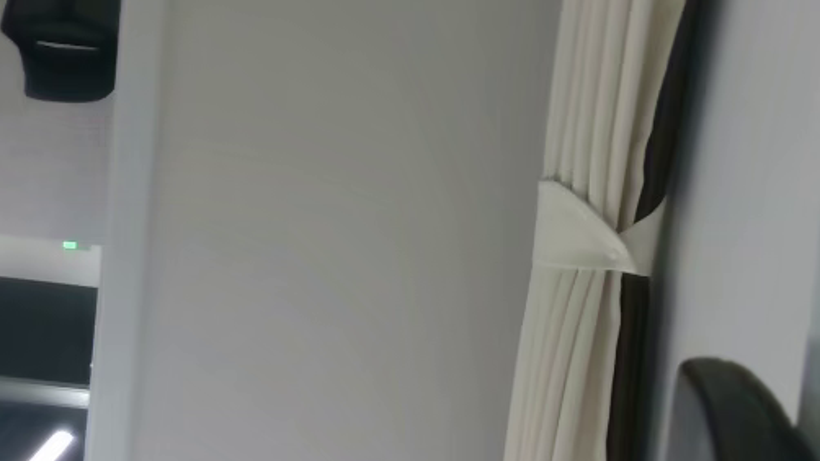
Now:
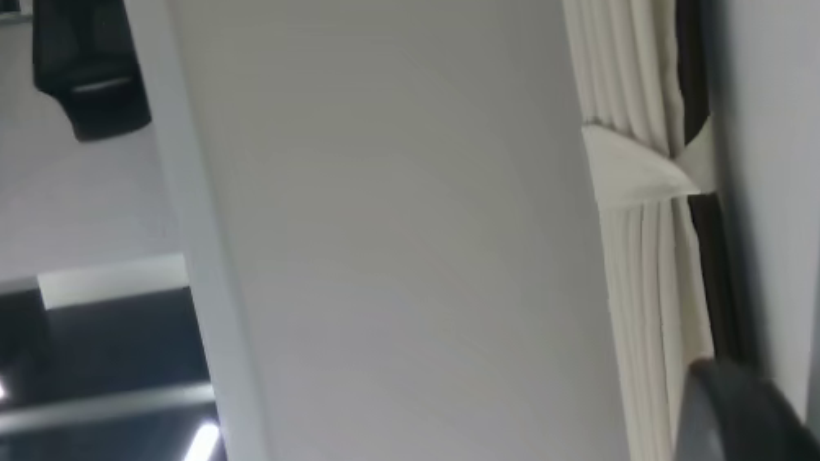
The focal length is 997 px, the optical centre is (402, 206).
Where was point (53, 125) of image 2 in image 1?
[5, 75]
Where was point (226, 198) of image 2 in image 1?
[167, 159]
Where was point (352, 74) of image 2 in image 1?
[329, 74]
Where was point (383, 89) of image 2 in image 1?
[355, 97]
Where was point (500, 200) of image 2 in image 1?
[438, 237]
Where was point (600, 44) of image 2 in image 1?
[579, 106]
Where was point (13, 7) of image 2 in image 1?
out of view
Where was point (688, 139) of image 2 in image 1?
[638, 218]
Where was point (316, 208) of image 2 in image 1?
[254, 194]
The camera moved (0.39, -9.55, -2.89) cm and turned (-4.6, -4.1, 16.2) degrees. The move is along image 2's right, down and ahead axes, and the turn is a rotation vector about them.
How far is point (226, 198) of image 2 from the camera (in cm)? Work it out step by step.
Same point in image 1: (167, 159)
Lens distortion: small
Corrected for the turn = (167, 159) rotated by (4.6, 4.1, -16.2) degrees = (225, 138)
Parallax in y = 138 − 198 = -60 px
Pixels from centre = 138 − 206 = -68 px
Depth = (focal length × move down − pixels from centre × move ahead) / parallax = (997 × (-9.55) − (-68) × (-2.89)) / (-60) = (-9521.35 − 196.52) / (-60) = -9717.87 / (-60) = 162.0 cm
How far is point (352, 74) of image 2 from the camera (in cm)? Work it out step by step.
Same point in image 1: (329, 74)
Lens distortion: small
Corrected for the turn = (329, 74) rotated by (4.6, 4.1, -16.2) degrees = (354, 9)
Parallax in y = 9 − 74 = -65 px
Pixels from centre = 9 − 206 = -197 px
Depth = (focal length × move down − pixels from centre × move ahead) / parallax = (997 × (-9.55) − (-197) × (-2.89)) / (-65) = (-9521.35 − 569.33) / (-65) = -10090.68 / (-65) = 155.2 cm
